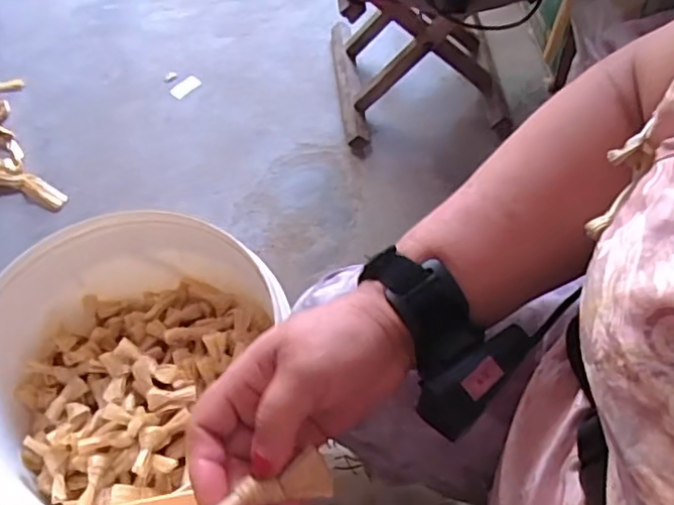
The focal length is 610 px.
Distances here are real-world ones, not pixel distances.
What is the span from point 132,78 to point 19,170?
0.947 ft

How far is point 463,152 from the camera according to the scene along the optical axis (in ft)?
3.510

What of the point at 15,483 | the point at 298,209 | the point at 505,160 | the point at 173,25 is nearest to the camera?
the point at 505,160

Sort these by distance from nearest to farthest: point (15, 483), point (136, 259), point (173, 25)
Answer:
point (15, 483) < point (136, 259) < point (173, 25)

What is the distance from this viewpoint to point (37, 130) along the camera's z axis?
1128mm

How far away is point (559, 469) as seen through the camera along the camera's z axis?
1.056ft

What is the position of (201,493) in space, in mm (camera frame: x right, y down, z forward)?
(-66, 118, 294)

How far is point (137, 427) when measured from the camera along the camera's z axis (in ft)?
1.790

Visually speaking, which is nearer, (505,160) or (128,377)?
(505,160)

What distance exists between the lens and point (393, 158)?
3.515ft

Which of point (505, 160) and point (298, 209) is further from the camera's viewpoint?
point (298, 209)

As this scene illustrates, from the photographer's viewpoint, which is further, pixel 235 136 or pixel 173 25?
pixel 173 25

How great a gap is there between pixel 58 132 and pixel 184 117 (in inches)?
8.91

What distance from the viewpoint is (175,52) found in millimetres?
1226

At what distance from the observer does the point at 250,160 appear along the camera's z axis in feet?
3.547

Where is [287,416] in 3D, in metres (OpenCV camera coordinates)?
(-0.024, 0.081, 0.297)

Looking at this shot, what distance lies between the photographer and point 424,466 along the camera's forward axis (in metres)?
0.435

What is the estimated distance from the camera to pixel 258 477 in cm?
30.2

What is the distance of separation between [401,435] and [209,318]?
294 mm

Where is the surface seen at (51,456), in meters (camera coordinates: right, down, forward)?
(-0.264, 0.189, 0.557)

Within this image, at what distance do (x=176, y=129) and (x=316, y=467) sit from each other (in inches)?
36.78

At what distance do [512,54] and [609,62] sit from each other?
82.0 cm

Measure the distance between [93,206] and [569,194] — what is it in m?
0.894
